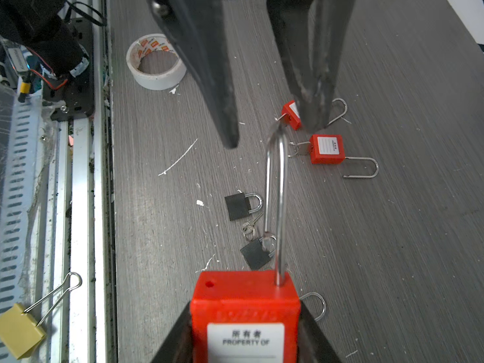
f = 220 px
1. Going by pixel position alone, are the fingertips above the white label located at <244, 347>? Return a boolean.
True
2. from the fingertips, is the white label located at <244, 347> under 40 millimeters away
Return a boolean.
True
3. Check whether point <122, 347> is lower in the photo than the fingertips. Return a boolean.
True
